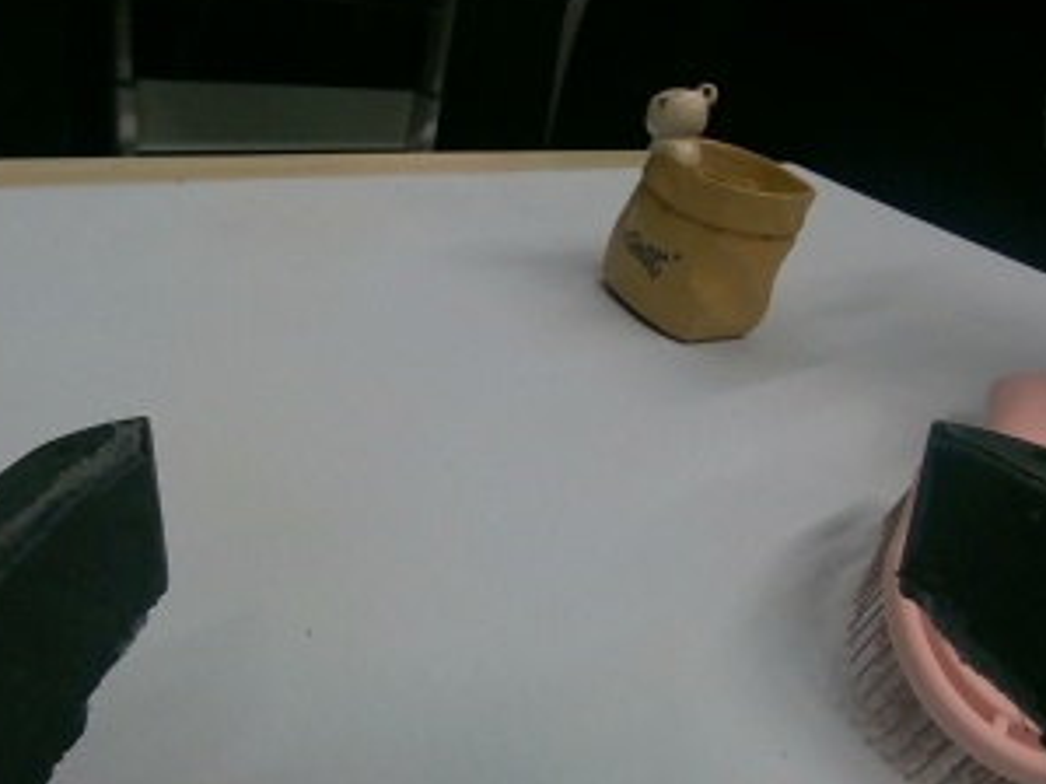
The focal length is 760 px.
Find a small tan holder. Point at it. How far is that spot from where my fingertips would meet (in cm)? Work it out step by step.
Where the fingertips would meet: at (529, 446), depth ≈ 11.4 cm
Small tan holder: at (708, 222), depth ≈ 33.3 cm
Forward = object depth - fingertip depth = 33.3 - 11.4 = 21.9 cm
Right of the fingertips ≈ 9.7 cm
Down from the fingertips ≈ -8.4 cm
Straight-line distance = √(forward² + right² + down²) = √(21.9² + 9.7² + (-8.4)²) = 25.4 cm
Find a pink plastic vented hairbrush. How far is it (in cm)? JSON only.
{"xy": [953, 733], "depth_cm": 17.5}
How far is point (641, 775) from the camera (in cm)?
17.5
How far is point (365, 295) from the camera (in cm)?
34.2
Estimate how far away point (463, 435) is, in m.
0.27
